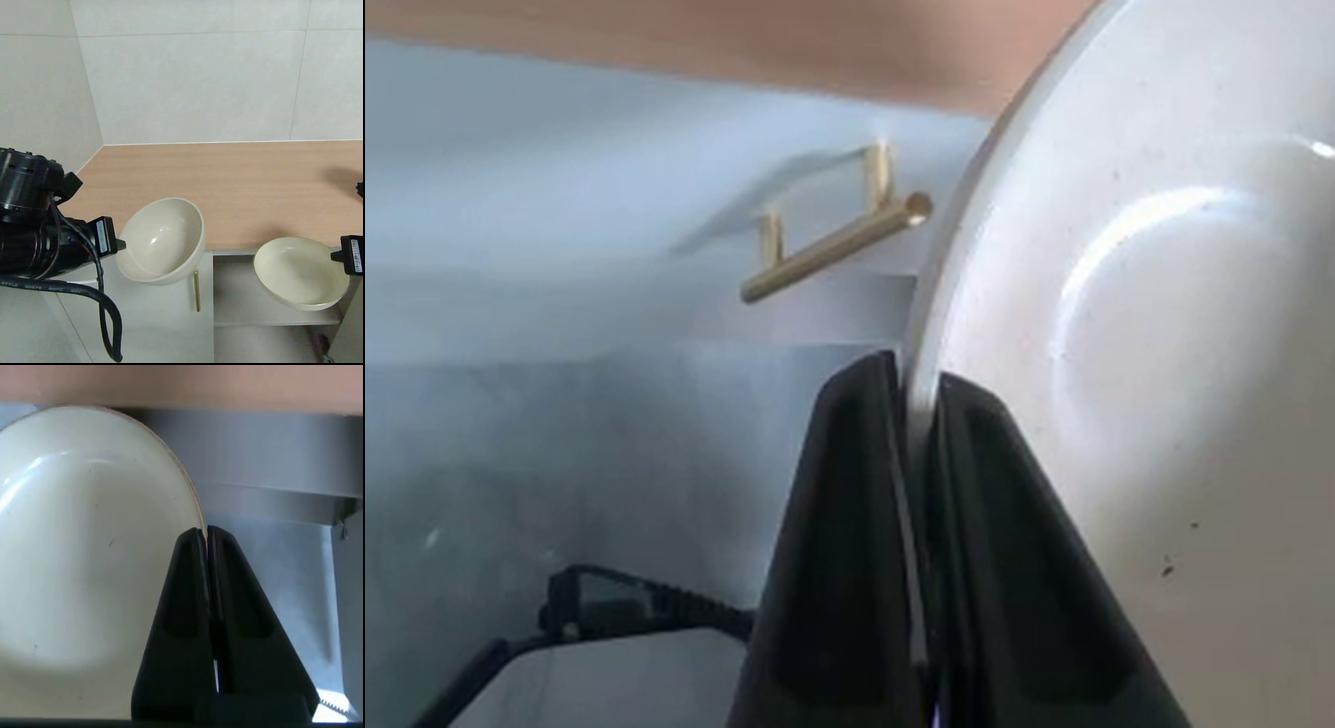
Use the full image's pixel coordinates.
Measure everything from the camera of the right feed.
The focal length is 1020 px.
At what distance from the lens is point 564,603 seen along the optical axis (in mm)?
906

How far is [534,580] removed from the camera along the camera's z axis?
2.962 feet

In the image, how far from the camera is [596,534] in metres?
0.929

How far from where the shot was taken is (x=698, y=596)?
3.168ft

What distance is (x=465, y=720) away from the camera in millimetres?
810

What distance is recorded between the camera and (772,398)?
1.004 m

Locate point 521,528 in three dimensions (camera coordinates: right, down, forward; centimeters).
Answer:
(-29.5, 14.7, 89.8)

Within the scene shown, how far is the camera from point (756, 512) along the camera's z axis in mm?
1004

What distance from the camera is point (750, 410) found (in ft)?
3.257

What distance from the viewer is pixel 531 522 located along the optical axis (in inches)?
35.51

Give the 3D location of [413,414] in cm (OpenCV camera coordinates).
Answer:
(-36.8, 4.2, 84.8)
